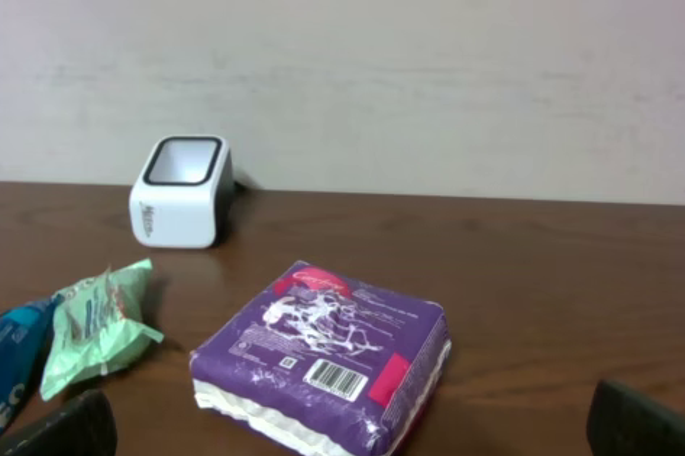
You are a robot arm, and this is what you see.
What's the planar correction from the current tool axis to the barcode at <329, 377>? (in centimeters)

0.8 to the left and 9.2 down

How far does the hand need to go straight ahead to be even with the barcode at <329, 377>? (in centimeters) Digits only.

13.2

